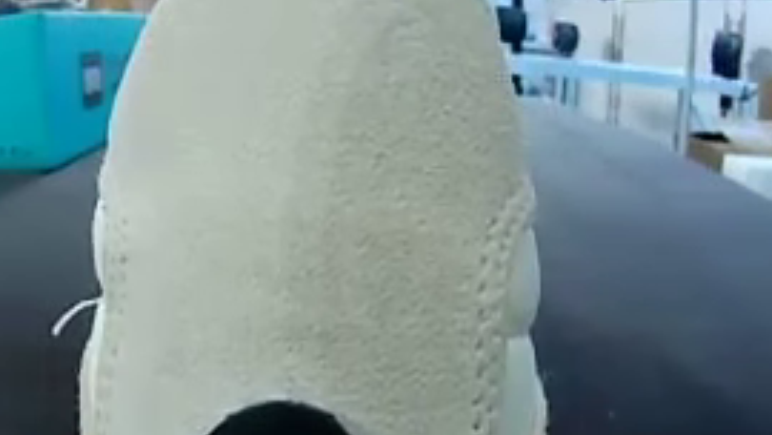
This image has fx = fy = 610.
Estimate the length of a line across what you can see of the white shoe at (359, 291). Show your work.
Physical size: about 5.8 cm
Endpoints: (98, 277), (535, 302)
Size in the image = sqrt((535 - 98)^2 + (302 - 277)^2) = 438 px
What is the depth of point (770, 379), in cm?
18.1
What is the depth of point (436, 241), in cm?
7.1
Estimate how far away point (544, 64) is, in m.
2.381
